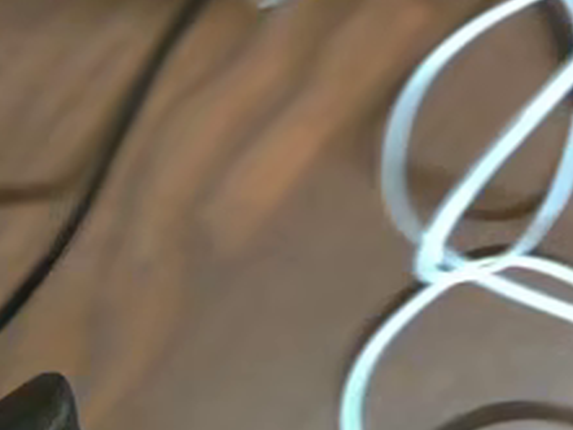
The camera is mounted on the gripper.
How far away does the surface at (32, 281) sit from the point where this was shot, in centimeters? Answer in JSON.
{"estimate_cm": 26.7}
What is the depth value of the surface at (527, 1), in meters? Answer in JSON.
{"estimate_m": 0.251}
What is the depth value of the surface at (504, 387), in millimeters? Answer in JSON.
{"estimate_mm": 250}
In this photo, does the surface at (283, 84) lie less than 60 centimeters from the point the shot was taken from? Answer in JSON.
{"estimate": true}
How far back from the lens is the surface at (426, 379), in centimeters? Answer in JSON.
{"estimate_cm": 25.3}
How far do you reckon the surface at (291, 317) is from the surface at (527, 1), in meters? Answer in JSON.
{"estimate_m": 0.121}
